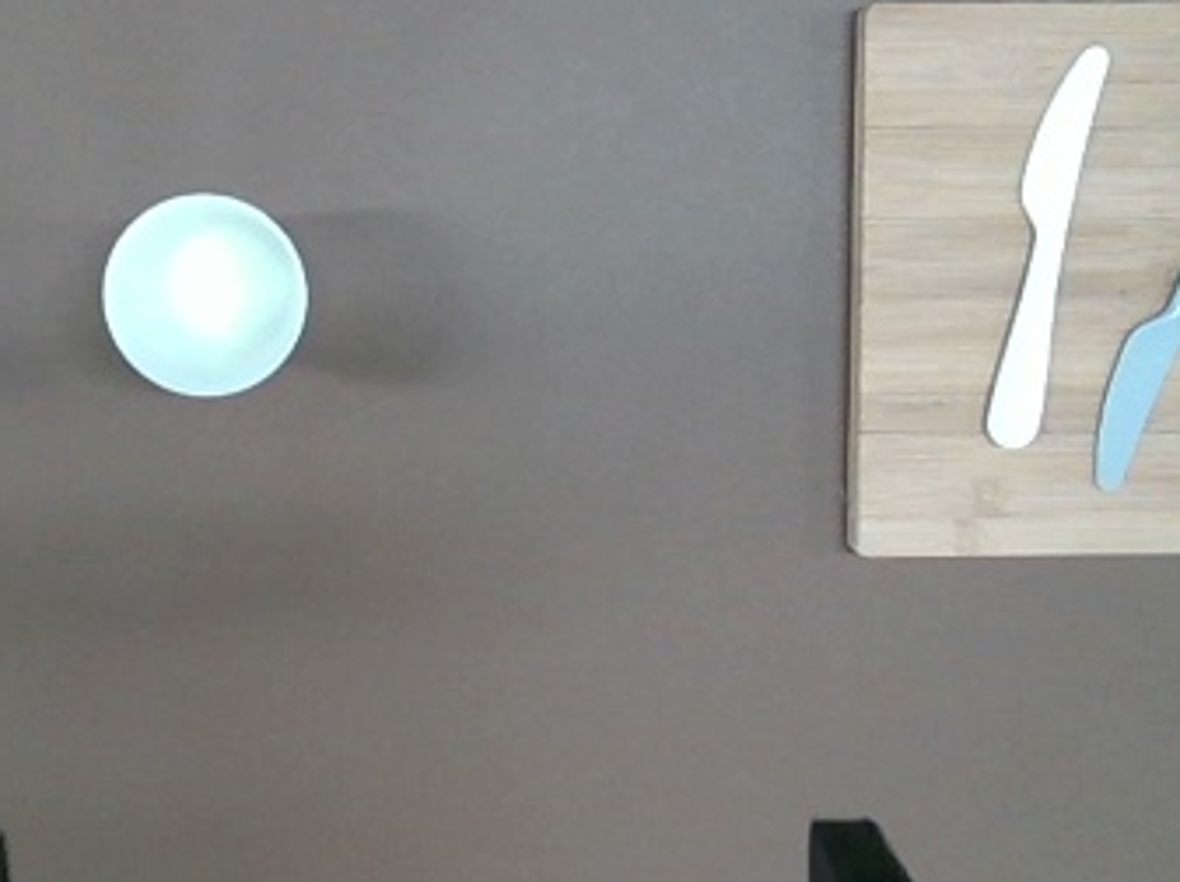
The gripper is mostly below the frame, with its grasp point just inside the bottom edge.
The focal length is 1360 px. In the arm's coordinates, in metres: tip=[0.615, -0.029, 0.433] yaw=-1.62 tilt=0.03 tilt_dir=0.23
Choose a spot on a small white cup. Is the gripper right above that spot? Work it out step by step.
Small white cup: pixel (204, 299)
Spot straight below the gripper: (474, 410)
Error right in the image ≈ -0.099 m
Error up in the image ≈ 0.053 m
Image right, in the arm's axes = (cos(yaw), sin(yaw)) = (cos(-1.62), sin(-1.62)) = (-0.049, -0.999)
Image up, in the arm's axes = (-sin(yaw), cos(yaw)) = (0.999, -0.049)
Move = error right × image right + error up × image up = -0.099 × (-0.049, -0.999) + 0.053 × (0.999, -0.049) = (0.058, 0.096) m
Target = tip + move = (0.615, -0.029) + (0.058, 0.096) = (0.673, 0.067) m
Length of the move = √(0.058² + 0.096²) = 0.112 m
Lined up (within 0.02 m)? 0.112 ≥ 0.02, so no
